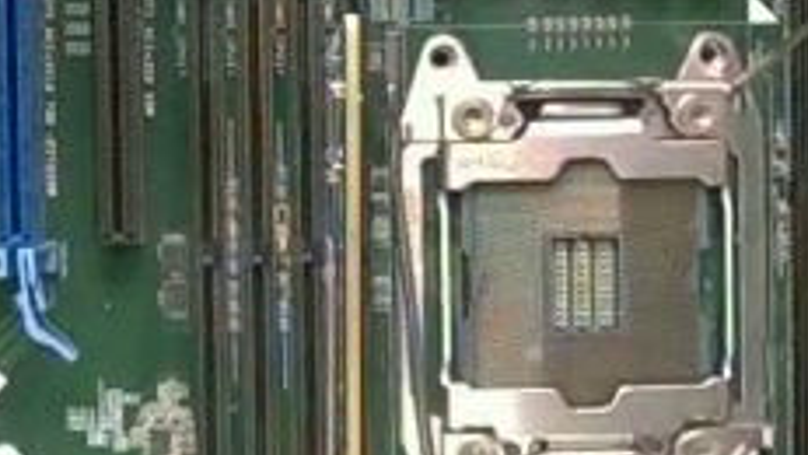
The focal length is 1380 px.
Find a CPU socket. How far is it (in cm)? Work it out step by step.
Pixel: (582, 218)
Opposite edges: (400, 285), (767, 285)
Apparent size = 767 - 400 = 367 px
Real size ≈ 7.7 cm
Distance = focal length × real size / apparent size = 1380 × 7.7 / 367 = 29.0 cm
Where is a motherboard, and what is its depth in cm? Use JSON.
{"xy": [341, 138], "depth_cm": 28.4}
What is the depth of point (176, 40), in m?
0.285
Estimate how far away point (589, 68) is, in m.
0.286
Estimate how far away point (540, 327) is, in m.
0.285
